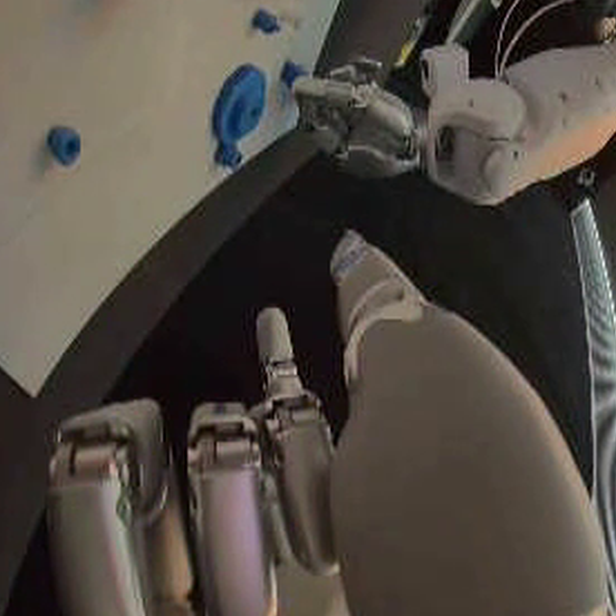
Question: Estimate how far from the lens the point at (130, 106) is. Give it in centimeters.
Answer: It's roughly 16.0cm from the lens.

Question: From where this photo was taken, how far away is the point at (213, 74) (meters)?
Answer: The point at (213, 74) sits about 0.212m away.

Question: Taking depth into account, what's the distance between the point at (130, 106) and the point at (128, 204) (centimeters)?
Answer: Straight line: 6.4cm.

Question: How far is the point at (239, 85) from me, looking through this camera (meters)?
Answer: Looks like 0.234m.

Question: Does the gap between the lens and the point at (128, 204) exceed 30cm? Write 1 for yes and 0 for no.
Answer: 0

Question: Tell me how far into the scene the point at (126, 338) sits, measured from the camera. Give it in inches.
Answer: It's about 12.1in away.

